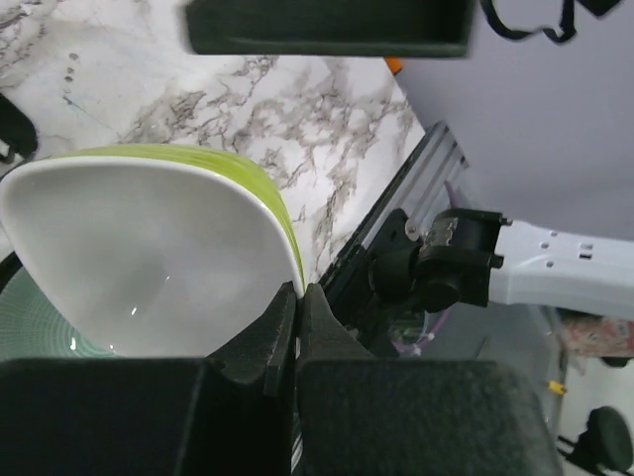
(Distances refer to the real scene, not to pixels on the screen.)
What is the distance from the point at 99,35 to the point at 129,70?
3.1 centimetres

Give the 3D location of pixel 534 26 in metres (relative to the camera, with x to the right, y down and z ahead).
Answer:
(0.264, -0.267, 0.473)

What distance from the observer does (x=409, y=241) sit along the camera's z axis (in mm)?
508

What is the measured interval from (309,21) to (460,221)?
0.286m

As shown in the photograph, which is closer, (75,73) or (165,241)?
(165,241)

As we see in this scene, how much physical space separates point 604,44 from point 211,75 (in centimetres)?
45.2

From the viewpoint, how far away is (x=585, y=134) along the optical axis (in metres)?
0.520

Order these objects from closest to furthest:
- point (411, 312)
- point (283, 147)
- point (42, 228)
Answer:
point (42, 228) < point (283, 147) < point (411, 312)

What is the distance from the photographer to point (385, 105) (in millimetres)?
533

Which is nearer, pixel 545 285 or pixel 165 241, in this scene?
pixel 165 241

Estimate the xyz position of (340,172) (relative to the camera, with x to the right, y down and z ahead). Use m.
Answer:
(0.023, -0.082, 0.451)

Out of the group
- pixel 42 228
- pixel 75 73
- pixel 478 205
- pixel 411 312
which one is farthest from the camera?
pixel 478 205

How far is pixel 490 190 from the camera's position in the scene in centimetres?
65.2

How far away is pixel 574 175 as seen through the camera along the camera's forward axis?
56.3 centimetres

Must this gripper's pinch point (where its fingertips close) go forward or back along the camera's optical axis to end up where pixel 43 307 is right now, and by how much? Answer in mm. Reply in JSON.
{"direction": "forward", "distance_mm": 58}

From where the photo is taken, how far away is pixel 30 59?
10.37 inches

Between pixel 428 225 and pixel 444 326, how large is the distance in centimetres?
14.2

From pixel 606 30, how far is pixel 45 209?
0.575 meters

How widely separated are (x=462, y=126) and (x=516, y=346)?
38.5 cm

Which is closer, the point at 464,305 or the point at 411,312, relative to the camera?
the point at 411,312

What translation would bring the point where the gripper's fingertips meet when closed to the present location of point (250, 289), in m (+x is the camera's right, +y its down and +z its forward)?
(-0.023, 0.001, 0.015)

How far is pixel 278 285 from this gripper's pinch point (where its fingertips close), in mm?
13

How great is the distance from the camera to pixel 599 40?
0.452 meters

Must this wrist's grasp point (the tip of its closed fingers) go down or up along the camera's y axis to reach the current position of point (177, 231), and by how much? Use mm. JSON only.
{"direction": "up", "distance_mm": 23}

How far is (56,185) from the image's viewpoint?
0.402 ft

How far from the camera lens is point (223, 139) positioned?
355mm

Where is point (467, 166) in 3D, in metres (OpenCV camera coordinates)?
(0.245, -0.128, 0.646)
